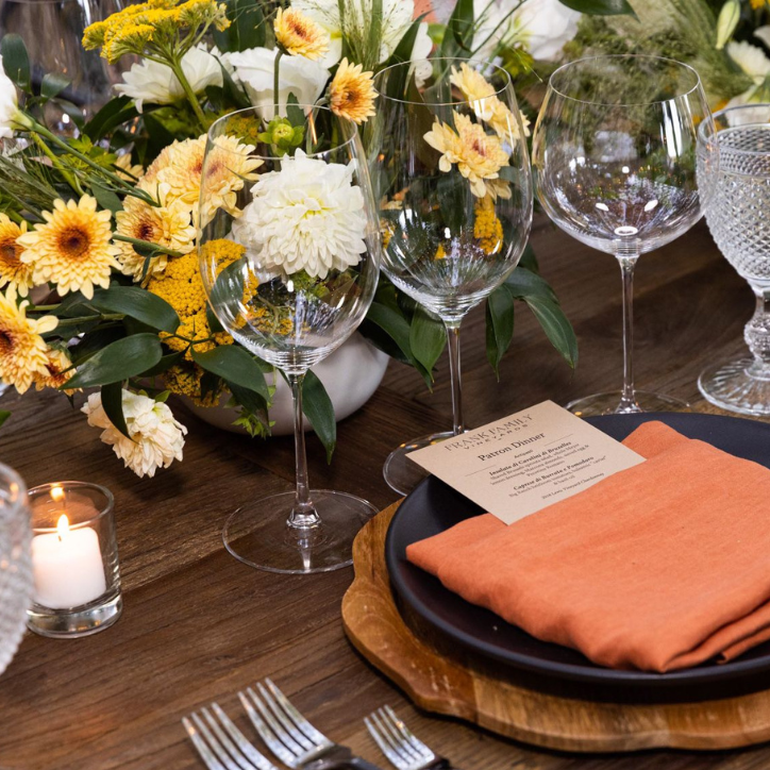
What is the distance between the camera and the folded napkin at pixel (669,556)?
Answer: 102.5 centimetres
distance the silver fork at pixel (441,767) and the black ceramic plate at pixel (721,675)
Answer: 14.1 centimetres
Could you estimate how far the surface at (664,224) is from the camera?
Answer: 122.1 centimetres
